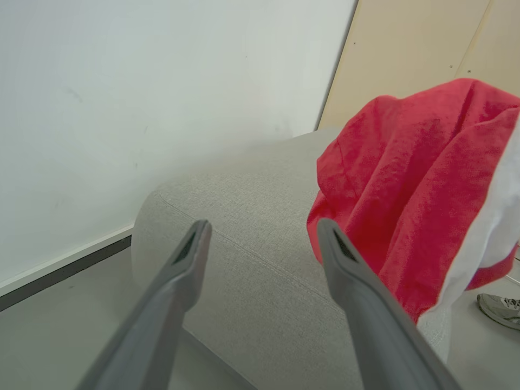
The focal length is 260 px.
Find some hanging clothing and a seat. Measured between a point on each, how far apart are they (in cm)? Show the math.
Hanging clothing: pixel (410, 179), depth ≈ 19.7 cm
Seat: pixel (236, 206), depth ≈ 45.6 cm
Gap in the image plane ≈ 15.4 cm
Depth gap = 45.6 - 19.7 = 25.9 cm
Distance = sqrt(gap in the image plane^2 + depth gap^2) = sqrt(15.4^2 + 25.9^2) = 30.1 cm
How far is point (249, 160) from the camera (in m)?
0.604
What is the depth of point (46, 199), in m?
0.537
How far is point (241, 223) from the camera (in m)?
0.431
